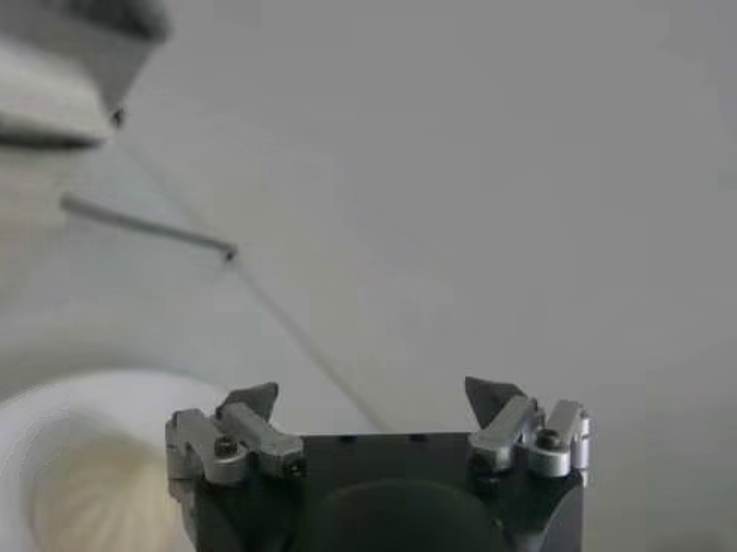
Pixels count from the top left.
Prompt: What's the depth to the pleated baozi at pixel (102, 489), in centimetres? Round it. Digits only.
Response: 29

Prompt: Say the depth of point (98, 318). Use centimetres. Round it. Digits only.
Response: 41

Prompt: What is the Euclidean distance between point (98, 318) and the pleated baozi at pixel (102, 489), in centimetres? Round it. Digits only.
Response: 16

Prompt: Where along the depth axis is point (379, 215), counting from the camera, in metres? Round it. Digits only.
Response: 0.56

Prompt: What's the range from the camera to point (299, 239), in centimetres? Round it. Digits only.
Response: 60

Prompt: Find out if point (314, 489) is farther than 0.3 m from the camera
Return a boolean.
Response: False

